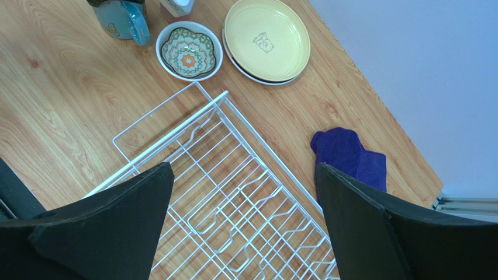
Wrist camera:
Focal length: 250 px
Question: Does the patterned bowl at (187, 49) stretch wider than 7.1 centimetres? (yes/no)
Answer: yes

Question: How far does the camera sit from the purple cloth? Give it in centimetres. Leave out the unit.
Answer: 54.3

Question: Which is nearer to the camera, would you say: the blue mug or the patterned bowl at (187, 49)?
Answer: blue mug

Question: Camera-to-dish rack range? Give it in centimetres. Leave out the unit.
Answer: 46.3

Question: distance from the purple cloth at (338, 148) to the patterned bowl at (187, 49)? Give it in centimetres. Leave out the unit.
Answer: 37.2

